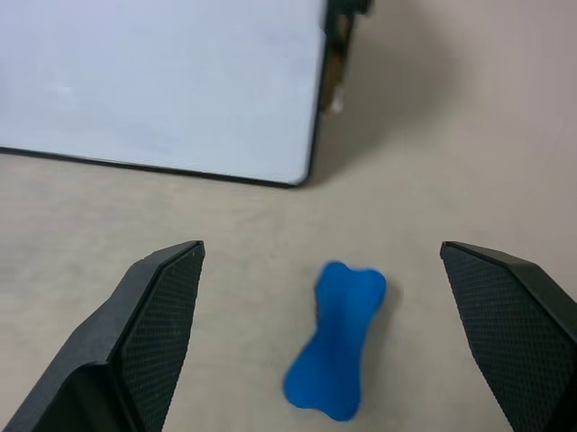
What depth does the camera see the point at (311, 181) at? Answer: 9.1 inches from the camera.
Not the pixel distance, the real one: how far is the point at (550, 346) from the point at (334, 248)? Answer: 5.8 inches
When you look at this photo, can you tell me which of the two, the point at (315, 118) or the point at (550, 346), is positioned farther away from the camera that took it? Answer: The point at (315, 118) is the farther one.
Checking: how far is the point at (334, 248) from my camera right now? Answer: Approximately 8.2 inches.
